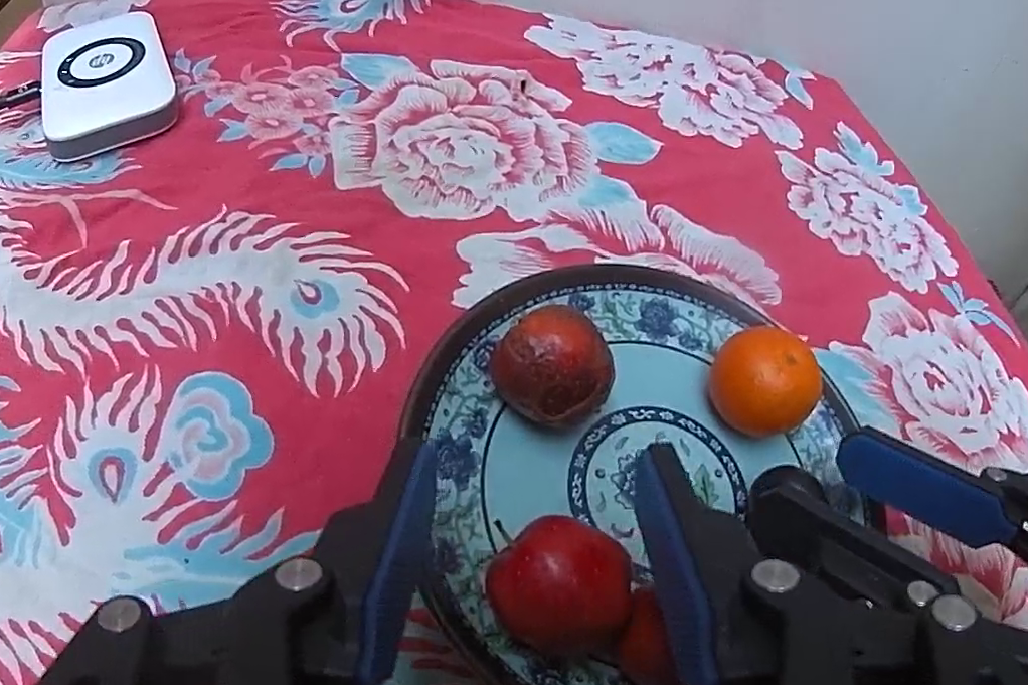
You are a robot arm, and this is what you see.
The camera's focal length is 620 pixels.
Pick the nearer of the red apple and the blue-patterned plate. -> red apple
Can I get the width of the dark red fruit in inches? -> 1.2
If you stretched a string from the red apple at column 556, row 582 straight to the blue-patterned plate at column 455, row 416, how long would it be in inches? -> 2.3
Say the depth of the dark red fruit. Measure in inches. -> 6.0
